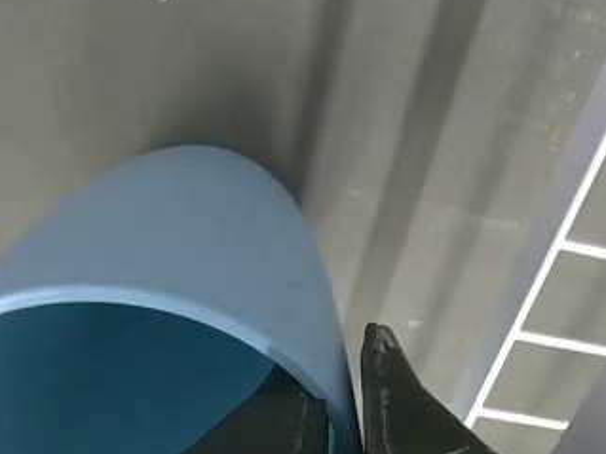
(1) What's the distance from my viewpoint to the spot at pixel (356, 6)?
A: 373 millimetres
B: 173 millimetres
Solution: B
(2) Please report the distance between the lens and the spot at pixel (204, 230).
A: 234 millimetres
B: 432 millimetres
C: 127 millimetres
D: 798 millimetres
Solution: C
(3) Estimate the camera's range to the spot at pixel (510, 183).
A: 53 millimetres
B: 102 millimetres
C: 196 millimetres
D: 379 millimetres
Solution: C
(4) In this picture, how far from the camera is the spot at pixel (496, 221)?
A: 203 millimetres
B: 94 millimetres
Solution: A
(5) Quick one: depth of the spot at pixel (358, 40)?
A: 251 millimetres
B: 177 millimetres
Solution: B
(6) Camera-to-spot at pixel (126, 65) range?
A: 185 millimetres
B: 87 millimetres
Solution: A
